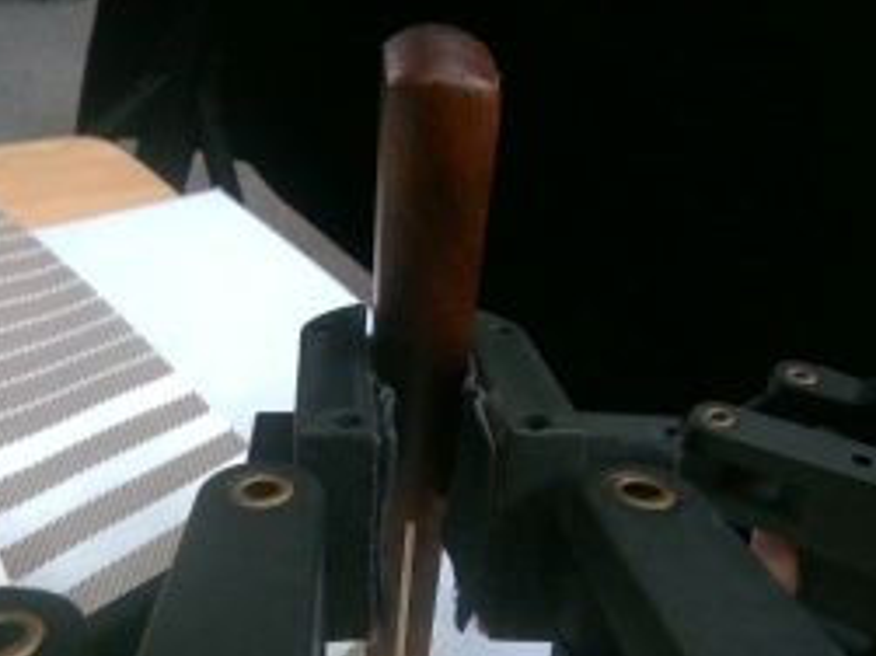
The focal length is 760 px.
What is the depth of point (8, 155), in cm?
41.9
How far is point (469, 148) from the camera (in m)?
0.082
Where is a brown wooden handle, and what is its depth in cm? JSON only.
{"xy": [441, 85], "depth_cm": 7.9}
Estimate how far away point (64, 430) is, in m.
0.265
